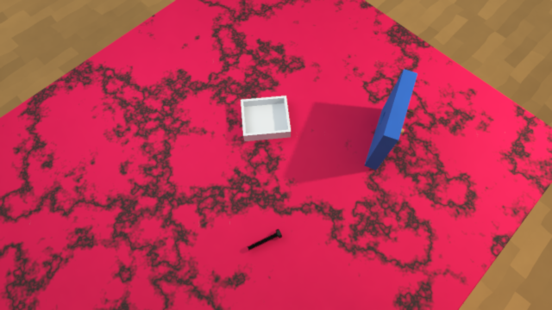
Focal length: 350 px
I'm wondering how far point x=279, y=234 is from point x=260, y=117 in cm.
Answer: 21.0 cm.
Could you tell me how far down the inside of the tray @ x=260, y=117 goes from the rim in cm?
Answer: 1.8 cm.
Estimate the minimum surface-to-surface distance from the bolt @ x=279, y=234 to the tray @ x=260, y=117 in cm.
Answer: 15.7 cm.
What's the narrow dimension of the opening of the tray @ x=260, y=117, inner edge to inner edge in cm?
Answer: 6.3 cm.
